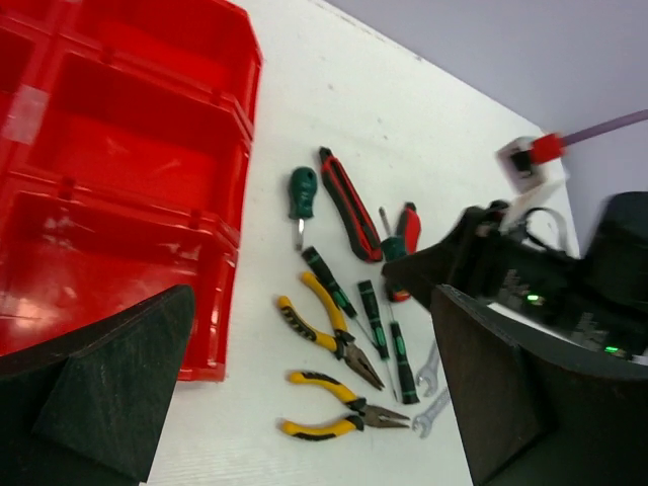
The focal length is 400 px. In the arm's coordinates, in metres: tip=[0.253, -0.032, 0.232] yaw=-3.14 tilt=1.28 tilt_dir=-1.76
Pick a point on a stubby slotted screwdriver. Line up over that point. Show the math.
Stubby slotted screwdriver: pixel (302, 194)
Going straight down, the gripper lands at: (175, 347)
Offset right in the picture ≈ 0.111 m
Offset up in the picture ≈ 0.169 m
Picture right, in the arm's axes = (cos(yaw), sin(yaw)) = (cos(-3.14), sin(-3.14)) = (-1.000, -0.002)
Picture up, in the arm's axes = (-sin(yaw), cos(yaw)) = (0.002, -1.000)
Move = offset right * picture right + offset up * picture up = 0.111 * (-1.000, -0.002) + 0.169 * (0.002, -1.000) = (-0.111, -0.169) m
New position = tip + move = (0.253, -0.032) + (-0.111, -0.169) = (0.142, -0.201) m
Length of the move = sqrt((-0.111)^2 + (-0.169)^2) = 0.202 m
Lined up to begin with (within 0.02 m)? 0.202 >= 0.02, so no
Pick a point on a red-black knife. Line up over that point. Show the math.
Red-black knife: pixel (348, 201)
Going straight down, the gripper lands at: (175, 347)
Offset right in the picture ≈ 0.179 m
Offset up in the picture ≈ 0.181 m
Picture right, in the arm's axes = (cos(yaw), sin(yaw)) = (cos(-3.14), sin(-3.14)) = (-1.000, -0.002)
Picture up, in the arm's axes = (-sin(yaw), cos(yaw)) = (0.002, -1.000)
Move = offset right * picture right + offset up * picture up = 0.179 * (-1.000, -0.002) + 0.181 * (0.002, -1.000) = (-0.179, -0.181) m
New position = tip + move = (0.253, -0.032) + (-0.179, -0.181) = (0.074, -0.213) m
Length of the move = sqrt((-0.179)^2 + (-0.181)^2) = 0.255 m
Lined up to begin with (within 0.02 m)? 0.255 >= 0.02, so no
